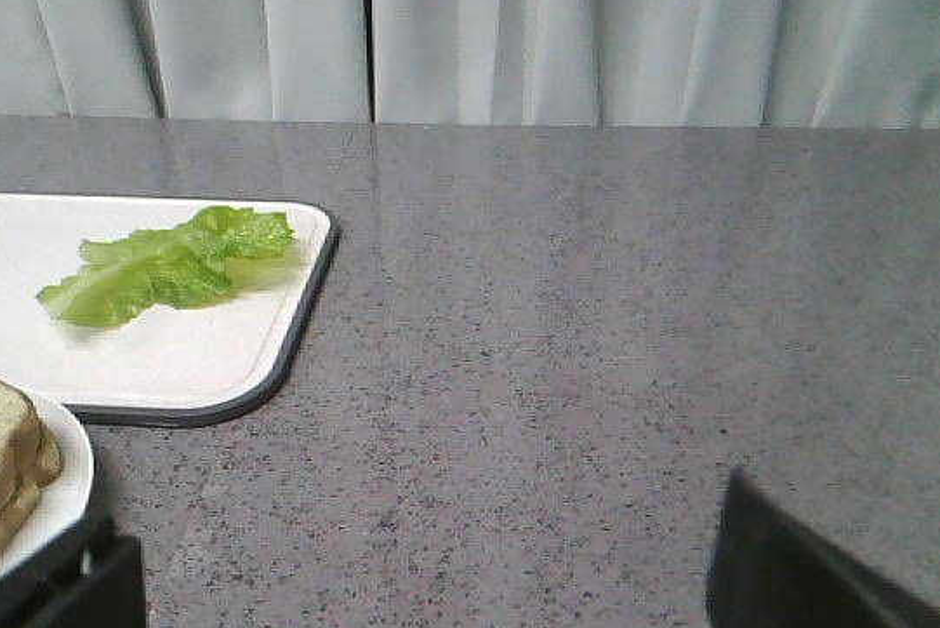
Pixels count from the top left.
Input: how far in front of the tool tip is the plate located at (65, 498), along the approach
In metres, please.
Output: 0.219 m.
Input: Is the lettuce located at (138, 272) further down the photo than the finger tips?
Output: No.
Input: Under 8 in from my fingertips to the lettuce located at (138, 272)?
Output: No.
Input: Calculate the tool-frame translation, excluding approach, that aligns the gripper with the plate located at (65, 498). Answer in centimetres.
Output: Left by 14.9 cm / down by 12.3 cm.
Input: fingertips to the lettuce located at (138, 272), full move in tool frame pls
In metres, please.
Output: Left by 0.163 m / down by 0.071 m / forward by 0.386 m.
